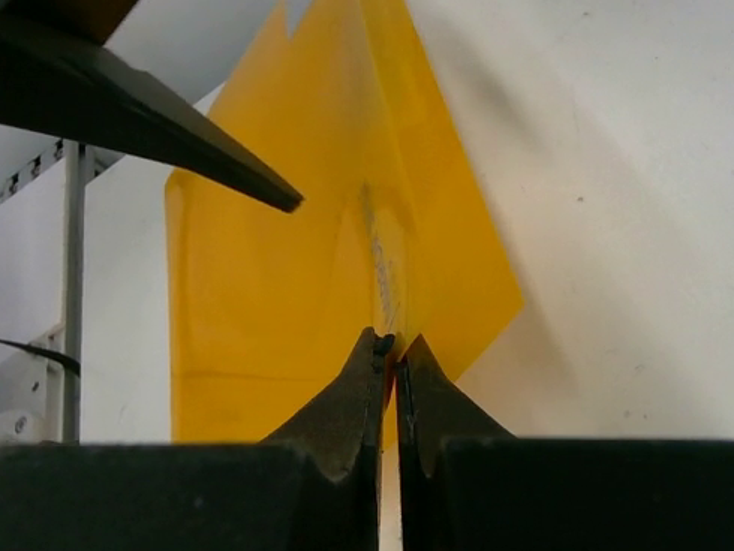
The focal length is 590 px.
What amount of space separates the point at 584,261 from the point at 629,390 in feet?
0.20

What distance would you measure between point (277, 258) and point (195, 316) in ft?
0.23

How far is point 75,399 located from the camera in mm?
395

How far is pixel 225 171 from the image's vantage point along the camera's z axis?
16.7 cm

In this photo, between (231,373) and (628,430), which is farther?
(231,373)

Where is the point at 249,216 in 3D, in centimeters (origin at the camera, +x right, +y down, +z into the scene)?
(-6.9, -3.5, 34.9)

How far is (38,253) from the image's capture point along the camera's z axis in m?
0.49

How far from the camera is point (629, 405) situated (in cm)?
22.3

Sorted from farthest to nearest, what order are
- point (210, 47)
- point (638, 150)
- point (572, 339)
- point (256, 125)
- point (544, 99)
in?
point (210, 47)
point (256, 125)
point (544, 99)
point (638, 150)
point (572, 339)

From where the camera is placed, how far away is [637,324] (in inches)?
9.26

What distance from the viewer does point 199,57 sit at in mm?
558

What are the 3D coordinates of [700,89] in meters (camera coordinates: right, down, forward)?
(0.158, -0.088, 0.266)

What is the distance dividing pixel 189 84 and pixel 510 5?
0.34 m

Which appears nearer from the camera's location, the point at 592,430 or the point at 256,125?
the point at 592,430

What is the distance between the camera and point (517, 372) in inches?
9.93

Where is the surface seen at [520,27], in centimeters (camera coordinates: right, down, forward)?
(9.2, -14.9, 34.3)

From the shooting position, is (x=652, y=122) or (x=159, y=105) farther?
(x=652, y=122)

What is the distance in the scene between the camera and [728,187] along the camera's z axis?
0.24 metres

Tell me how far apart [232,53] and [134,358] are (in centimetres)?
32.1

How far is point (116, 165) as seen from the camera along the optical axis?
0.51 metres

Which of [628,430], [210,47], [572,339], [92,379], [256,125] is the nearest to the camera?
[628,430]

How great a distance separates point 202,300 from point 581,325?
0.22 meters

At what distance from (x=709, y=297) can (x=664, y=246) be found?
2.9 centimetres
